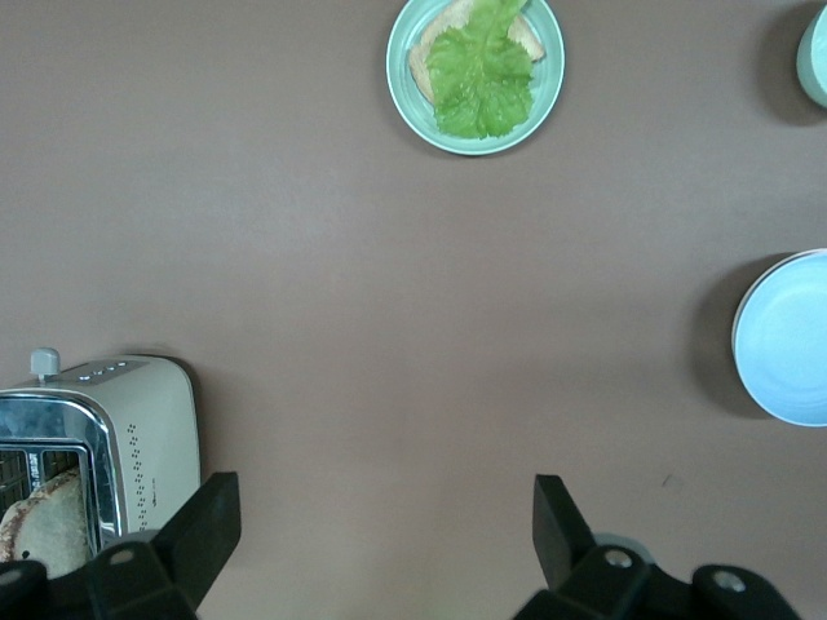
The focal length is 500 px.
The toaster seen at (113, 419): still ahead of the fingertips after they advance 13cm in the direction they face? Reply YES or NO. YES
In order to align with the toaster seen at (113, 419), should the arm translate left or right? left
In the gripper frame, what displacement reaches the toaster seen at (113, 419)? left by 28.2cm / down by 6.4cm / forward by 30.7cm
